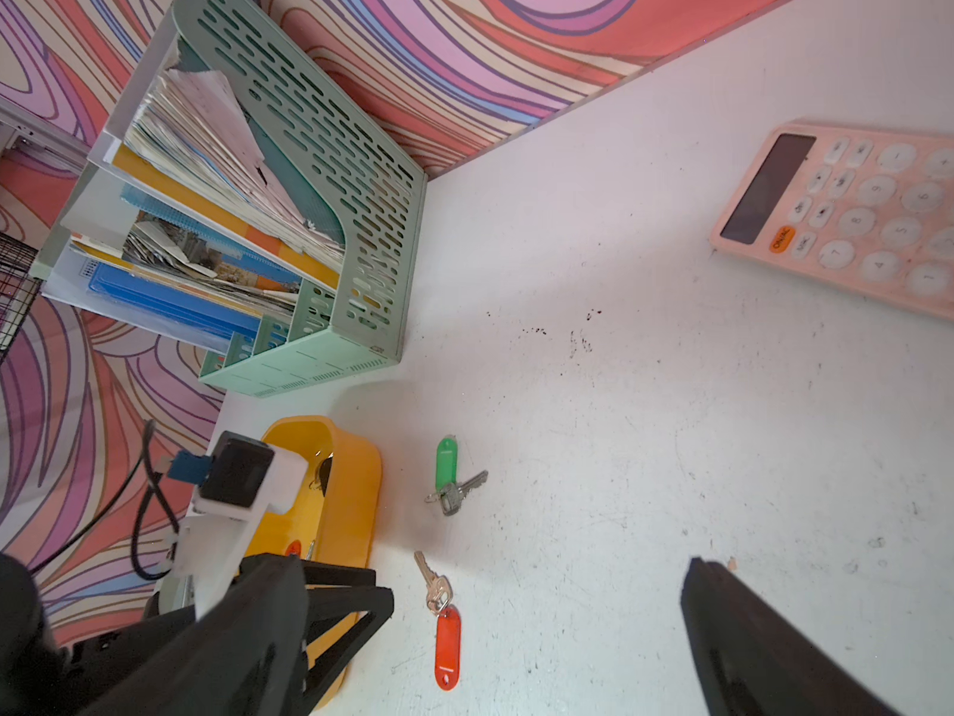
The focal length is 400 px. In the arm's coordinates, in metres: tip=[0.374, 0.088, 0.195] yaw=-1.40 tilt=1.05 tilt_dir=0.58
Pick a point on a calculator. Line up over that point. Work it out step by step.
Calculator: pixel (934, 225)
Going straight down, the gripper lands at: (680, 578)
Error right in the picture ~ 0.155 m
Error up in the picture ~ 0.154 m
Picture right, in the arm's axes = (cos(yaw), sin(yaw)) = (cos(-1.40), sin(-1.40)) = (0.170, -0.985)
Picture up, in the arm's axes = (-sin(yaw), cos(yaw)) = (0.985, 0.170)
Move = error right * picture right + error up * picture up = 0.155 * (0.170, -0.985) + 0.154 * (0.985, 0.170) = (0.178, -0.126) m
New position = tip + move = (0.374, 0.088) + (0.178, -0.126) = (0.552, -0.038) m
Length of the move = sqrt(0.178**2 + (-0.126)**2) = 0.218 m
Lined up to begin with (within 0.02 m)? 0.218 >= 0.02, so no
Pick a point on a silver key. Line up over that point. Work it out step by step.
Silver key: pixel (437, 583)
Going straight down, the gripper lands at: (680, 578)
Error right in the picture ~ -0.193 m
Error up in the picture ~ -0.007 m
Picture right, in the arm's axes = (cos(yaw), sin(yaw)) = (cos(-1.40), sin(-1.40)) = (0.170, -0.985)
Picture up, in the arm's axes = (-sin(yaw), cos(yaw)) = (0.985, 0.170)
Move = error right * picture right + error up * picture up = -0.193 * (0.170, -0.985) + (-0.007) * (0.985, 0.170) = (-0.040, 0.189) m
New position = tip + move = (0.374, 0.088) + (-0.040, 0.189) = (0.334, 0.277) m
Length of the move = sqrt((-0.040)**2 + 0.189**2) = 0.193 m
Lined up to begin with (within 0.02 m)? 0.193 >= 0.02, so no
